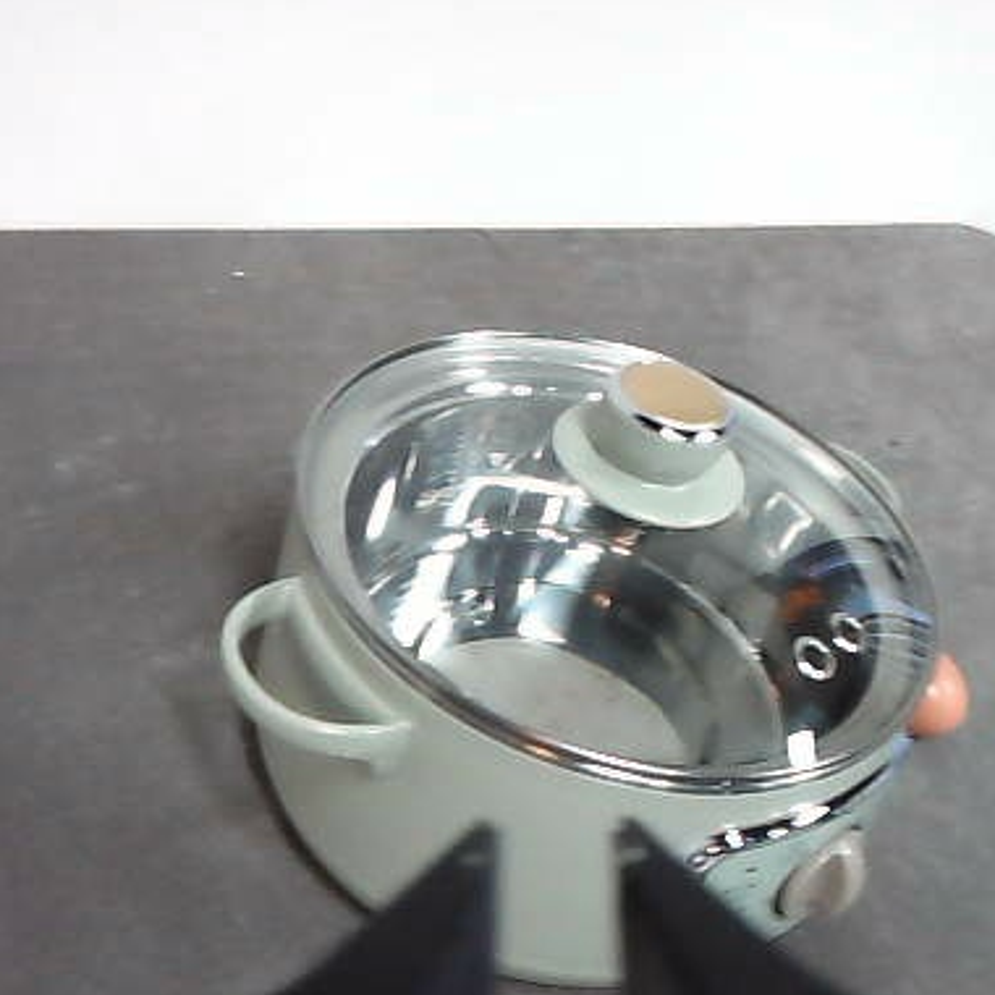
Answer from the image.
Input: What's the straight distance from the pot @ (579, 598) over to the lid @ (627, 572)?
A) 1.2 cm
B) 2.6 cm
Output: B)
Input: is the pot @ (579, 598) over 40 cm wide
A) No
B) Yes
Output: A)
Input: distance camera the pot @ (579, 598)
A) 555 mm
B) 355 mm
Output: A)
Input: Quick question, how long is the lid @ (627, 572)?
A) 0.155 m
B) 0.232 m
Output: B)
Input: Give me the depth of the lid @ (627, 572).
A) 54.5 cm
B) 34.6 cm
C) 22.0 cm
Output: A)
